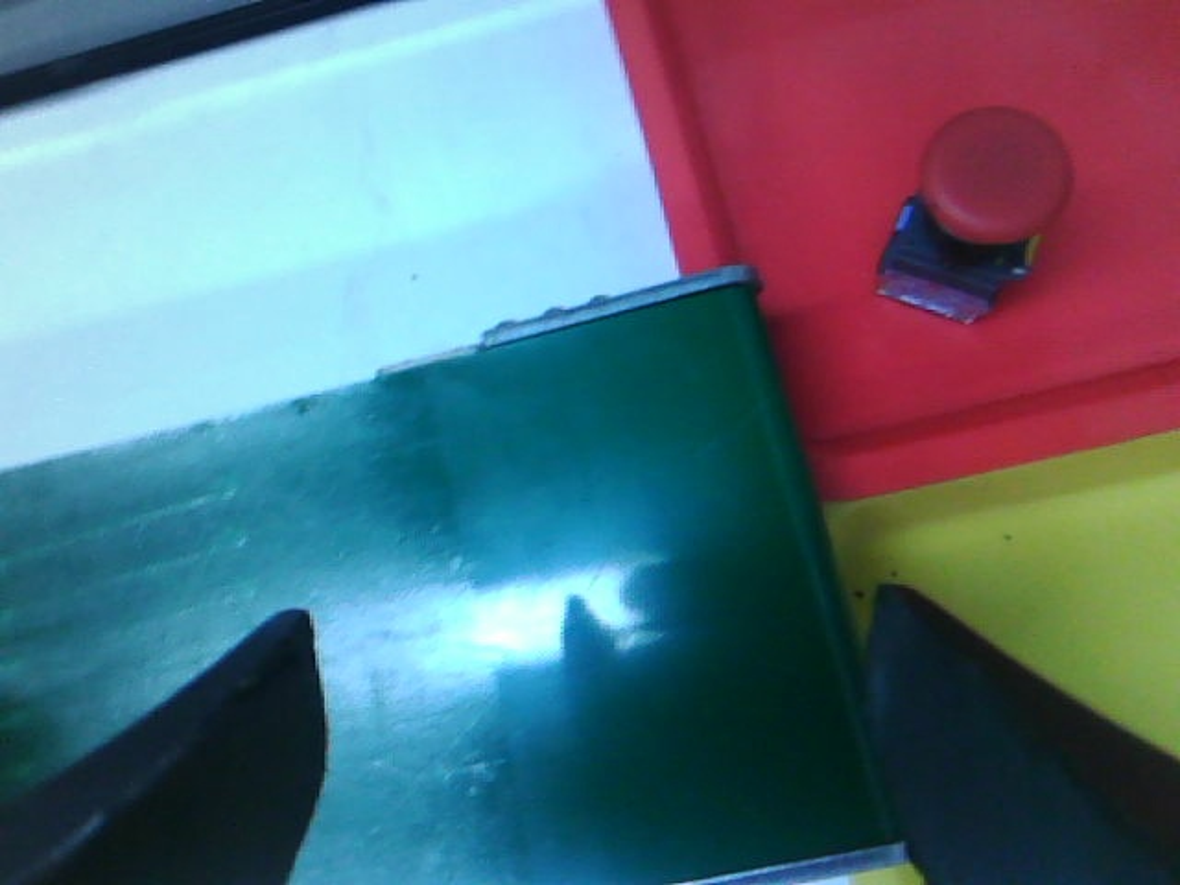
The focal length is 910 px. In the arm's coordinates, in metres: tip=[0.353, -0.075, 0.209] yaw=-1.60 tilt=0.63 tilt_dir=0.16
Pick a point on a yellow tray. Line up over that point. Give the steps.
Yellow tray: pixel (1031, 554)
Where the gripper would land: (670, 662)
Offset right in the picture ≈ 0.113 m
Offset up in the picture ≈ 0.032 m
Picture right, in the arm's axes = (cos(yaw), sin(yaw)) = (cos(-1.60), sin(-1.60)) = (-0.029, -1.000)
Picture up, in the arm's axes = (-sin(yaw), cos(yaw)) = (1.000, -0.029)
Move = offset right × picture right + offset up × picture up = 0.113 × (-0.029, -1.000) + 0.032 × (1.000, -0.029) = (0.029, -0.114) m
Goal = tip + move = (0.353, -0.075) + (0.029, -0.114) = (0.382, -0.189) m
Length of the move = √(0.029² + (-0.114)²) = 0.118 m
Lined up before moving (within 0.02 m)? 0.118 ≥ 0.02, so no
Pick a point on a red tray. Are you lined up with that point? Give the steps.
Red tray: pixel (791, 224)
Where the gripper would land: (670, 662)
Offset right in the picture ≈ 0.046 m
Offset up in the picture ≈ 0.151 m
Picture right, in the arm's axes = (cos(yaw), sin(yaw)) = (cos(-1.60), sin(-1.60)) = (-0.029, -1.000)
Picture up, in the arm's axes = (-sin(yaw), cos(yaw)) = (1.000, -0.029)
Move = offset right × picture right + offset up × picture up = 0.046 × (-0.029, -1.000) + 0.151 × (1.000, -0.029) = (0.150, -0.050) m
Goal = tip + move = (0.353, -0.075) + (0.150, -0.050) = (0.503, -0.125) m
Length of the move = √(0.150² + (-0.050)²) = 0.158 m
Lined up (within 0.02 m)? 0.158 ≥ 0.02, so no
